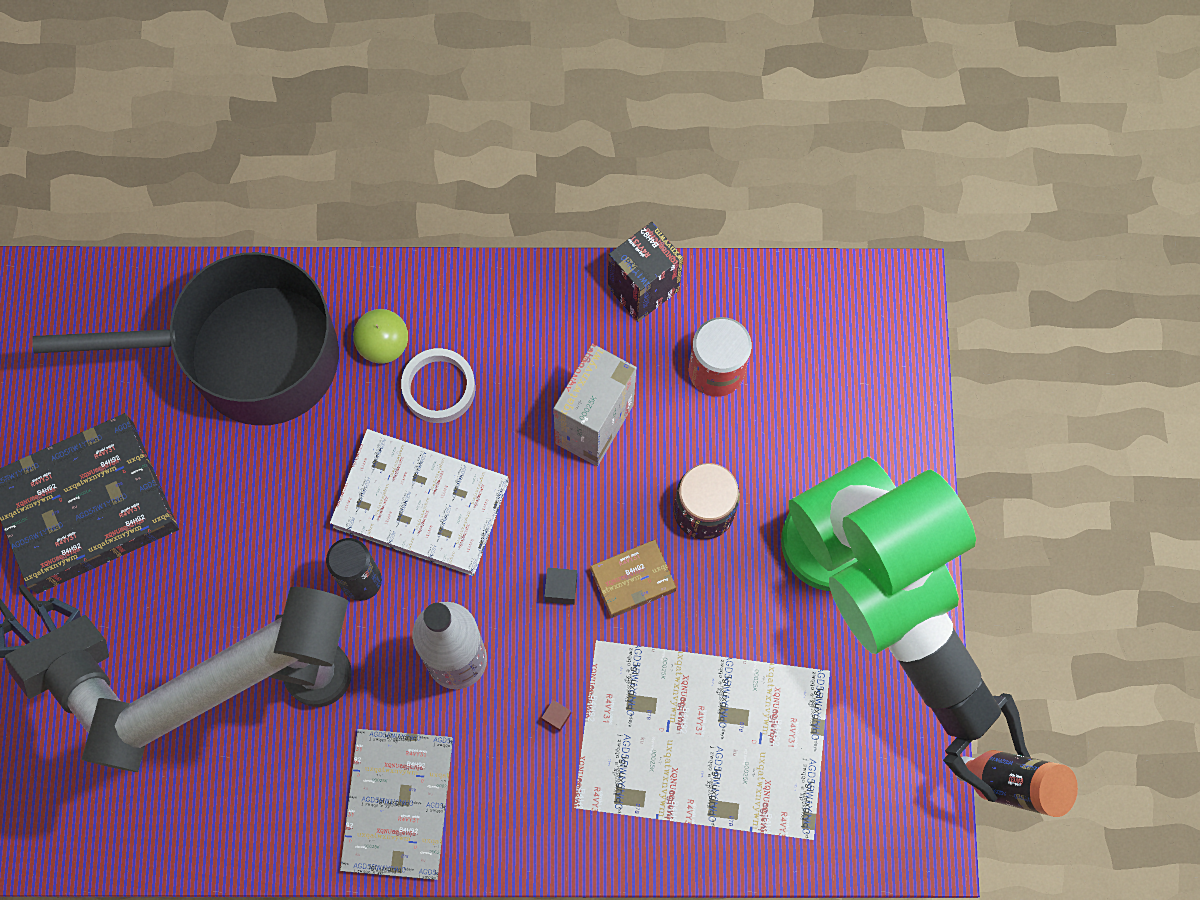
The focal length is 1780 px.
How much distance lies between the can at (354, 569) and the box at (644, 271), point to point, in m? 0.52 meters
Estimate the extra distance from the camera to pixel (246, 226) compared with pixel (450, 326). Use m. 0.90 meters
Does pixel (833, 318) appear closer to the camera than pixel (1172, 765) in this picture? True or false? true
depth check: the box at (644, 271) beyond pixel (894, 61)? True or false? false
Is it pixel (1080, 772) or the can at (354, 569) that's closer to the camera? the can at (354, 569)
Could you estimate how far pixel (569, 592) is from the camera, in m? 2.22 meters
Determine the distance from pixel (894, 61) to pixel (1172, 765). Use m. 1.38 meters
